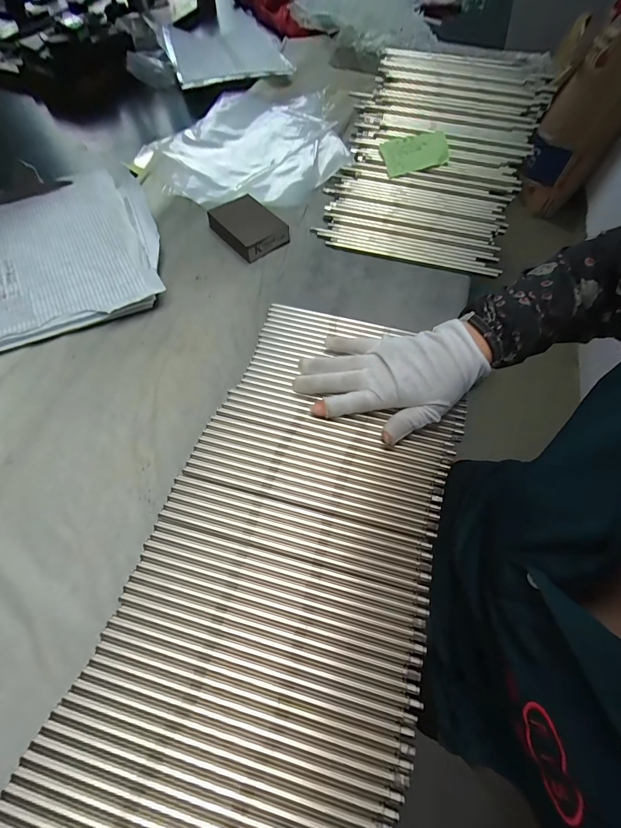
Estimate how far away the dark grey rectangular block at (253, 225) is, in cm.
45.4
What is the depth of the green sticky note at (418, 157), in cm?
48.9
